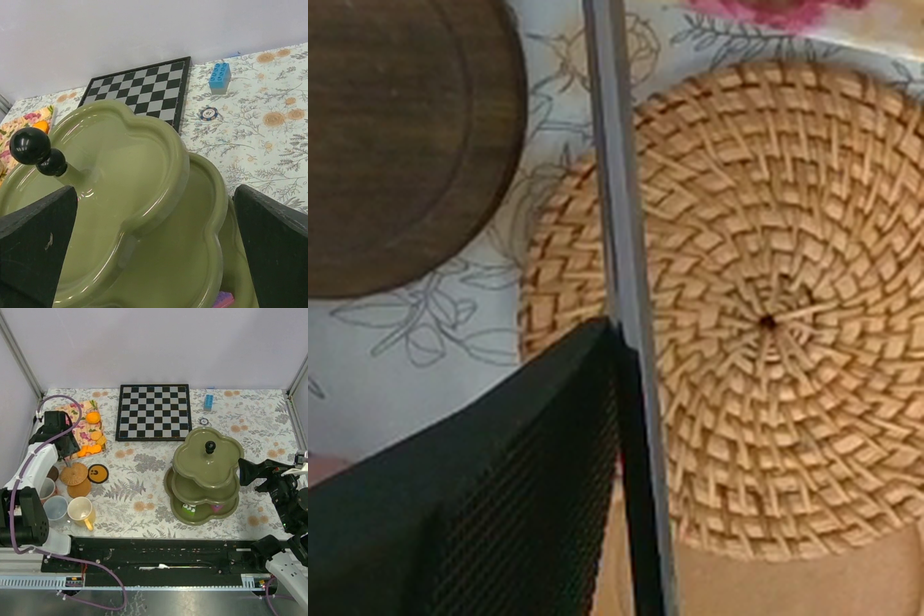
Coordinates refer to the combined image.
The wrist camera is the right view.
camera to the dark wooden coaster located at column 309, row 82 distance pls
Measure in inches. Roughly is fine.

The dark wooden coaster located at column 309, row 82 sits about 10in away.

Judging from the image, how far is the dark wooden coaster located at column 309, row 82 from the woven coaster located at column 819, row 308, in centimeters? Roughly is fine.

Roughly 12cm in a straight line.

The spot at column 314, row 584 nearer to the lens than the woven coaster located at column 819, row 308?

Yes

